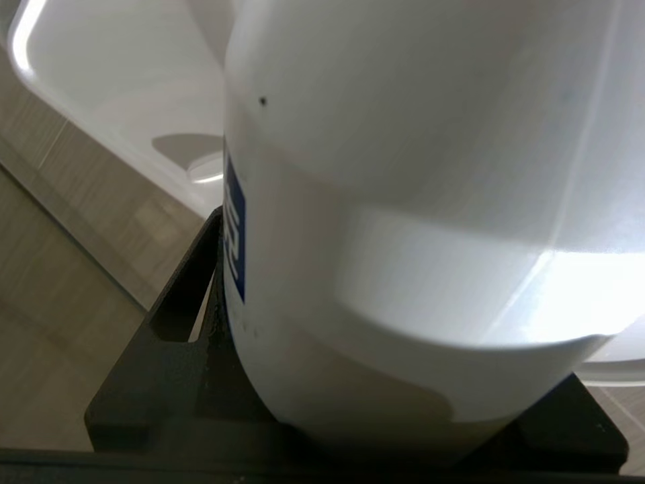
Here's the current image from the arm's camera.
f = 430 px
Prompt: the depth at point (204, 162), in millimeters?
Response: About 246 millimetres.

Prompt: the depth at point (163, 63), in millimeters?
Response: About 228 millimetres.

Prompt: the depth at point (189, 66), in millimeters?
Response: About 227 millimetres.

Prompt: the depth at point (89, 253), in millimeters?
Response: About 621 millimetres.

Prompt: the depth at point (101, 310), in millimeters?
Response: About 643 millimetres.

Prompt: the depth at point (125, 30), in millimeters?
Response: About 225 millimetres.

